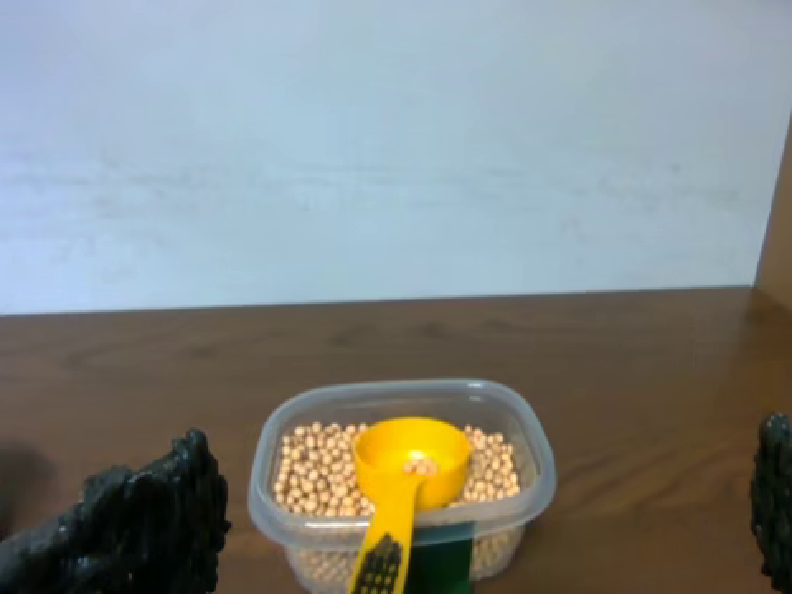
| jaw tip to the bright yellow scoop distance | 24 centimeters |
